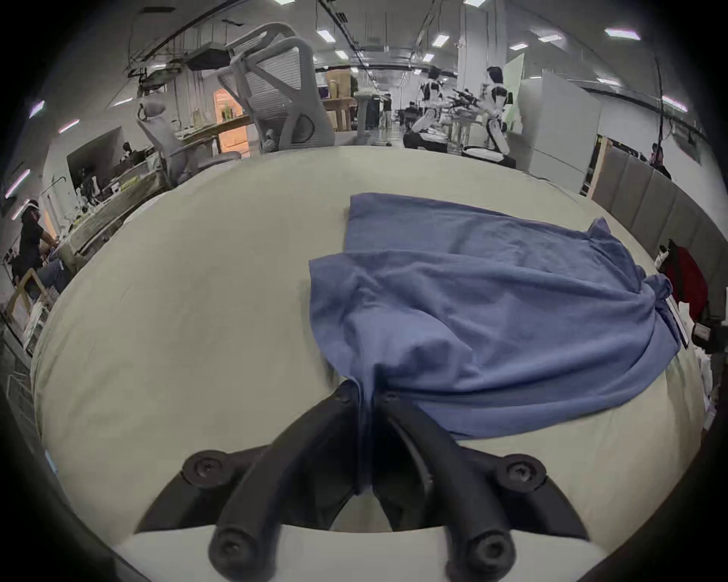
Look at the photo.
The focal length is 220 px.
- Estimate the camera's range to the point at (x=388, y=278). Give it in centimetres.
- Roughly 16.9 centimetres.
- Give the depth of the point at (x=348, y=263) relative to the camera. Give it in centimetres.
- Around 17.5 centimetres.
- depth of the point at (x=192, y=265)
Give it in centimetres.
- I'd estimate 20.5 centimetres.
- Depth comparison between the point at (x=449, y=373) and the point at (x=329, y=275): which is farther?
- That would be the point at (x=329, y=275).
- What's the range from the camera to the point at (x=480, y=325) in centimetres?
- Depth: 14.6 centimetres.
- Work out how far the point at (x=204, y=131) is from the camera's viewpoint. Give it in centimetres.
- About 115.4 centimetres.
